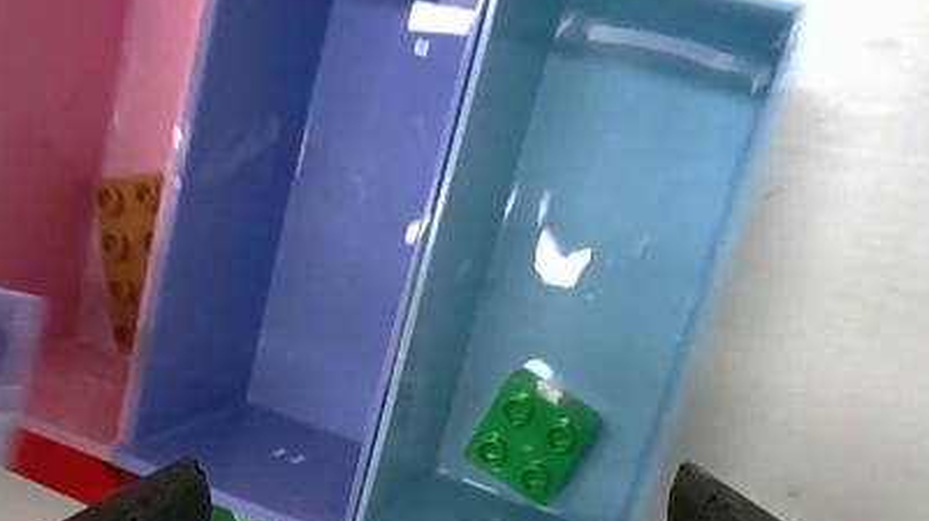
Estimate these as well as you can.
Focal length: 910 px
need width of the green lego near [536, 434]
The green lego near [536, 434]: about 3.3 cm.
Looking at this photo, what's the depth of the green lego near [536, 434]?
About 28.9 cm from the camera.
